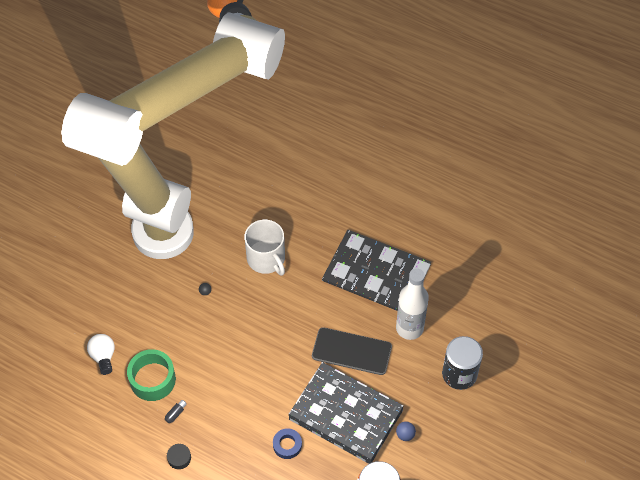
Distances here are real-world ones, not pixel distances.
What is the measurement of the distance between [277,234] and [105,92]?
0.60 m

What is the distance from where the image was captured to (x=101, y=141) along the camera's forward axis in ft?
7.35

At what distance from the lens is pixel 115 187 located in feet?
9.45

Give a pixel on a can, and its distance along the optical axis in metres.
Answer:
(462, 362), 2.532 metres

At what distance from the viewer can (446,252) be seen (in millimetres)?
2790

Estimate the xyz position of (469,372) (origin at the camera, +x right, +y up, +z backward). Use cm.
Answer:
(30.3, -26.9, -254.6)

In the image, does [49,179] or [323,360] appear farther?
[49,179]

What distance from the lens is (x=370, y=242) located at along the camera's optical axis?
2.79 metres

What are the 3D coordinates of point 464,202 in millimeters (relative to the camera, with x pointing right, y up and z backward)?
(329, 85, -2858)

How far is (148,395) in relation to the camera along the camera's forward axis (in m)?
2.58

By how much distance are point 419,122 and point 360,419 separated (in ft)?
2.57

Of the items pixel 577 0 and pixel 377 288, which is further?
pixel 577 0

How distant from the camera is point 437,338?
2682 mm

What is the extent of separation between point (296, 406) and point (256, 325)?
222mm

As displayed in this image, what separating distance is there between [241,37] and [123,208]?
48.8 centimetres

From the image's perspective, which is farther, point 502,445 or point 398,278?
point 398,278

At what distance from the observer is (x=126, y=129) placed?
7.358ft

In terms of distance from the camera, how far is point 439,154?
2925mm
